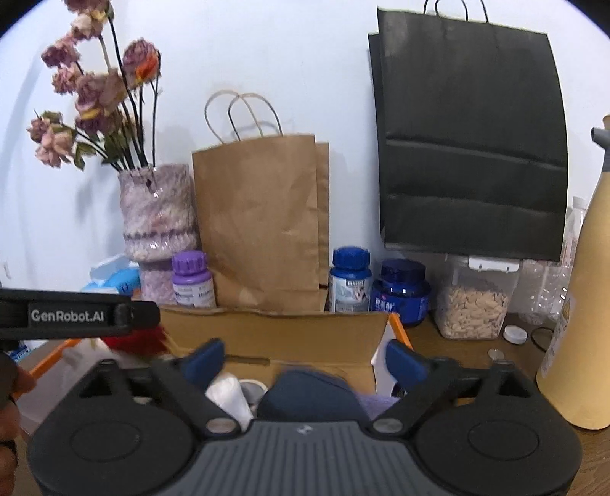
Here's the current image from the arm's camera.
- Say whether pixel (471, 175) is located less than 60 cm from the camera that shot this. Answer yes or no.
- yes
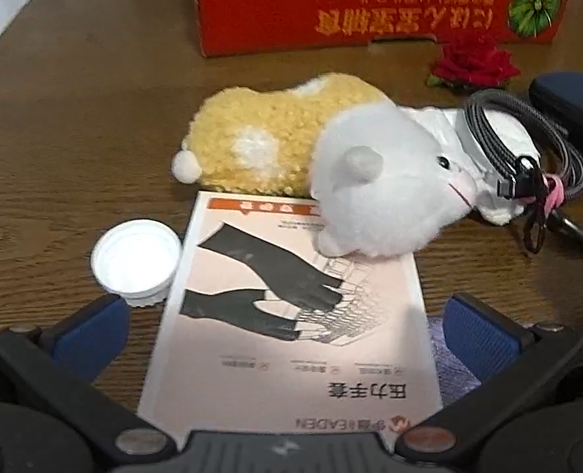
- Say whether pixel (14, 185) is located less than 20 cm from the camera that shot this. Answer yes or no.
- no
